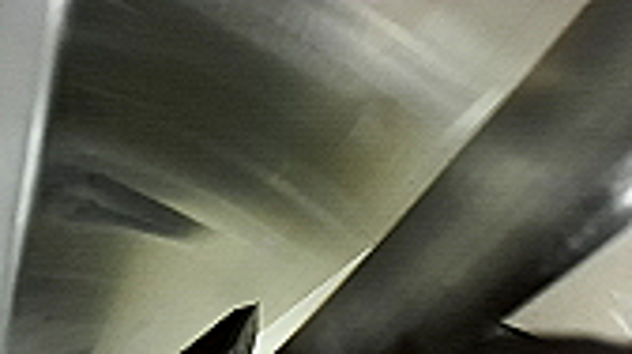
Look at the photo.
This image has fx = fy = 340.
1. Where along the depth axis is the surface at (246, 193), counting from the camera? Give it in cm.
The surface at (246, 193) appears at a camera distance of 20.4cm.
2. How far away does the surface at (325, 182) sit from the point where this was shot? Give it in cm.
The surface at (325, 182) has a depth from the camera of 23.4cm.
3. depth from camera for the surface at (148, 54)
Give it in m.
In camera coordinates, the surface at (148, 54) has a depth of 0.115m.
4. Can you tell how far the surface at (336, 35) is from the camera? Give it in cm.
The z-distance from the camera to the surface at (336, 35) is 14.1cm.
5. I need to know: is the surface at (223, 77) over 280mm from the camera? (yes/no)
No.
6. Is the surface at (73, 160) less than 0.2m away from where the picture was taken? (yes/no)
Yes.
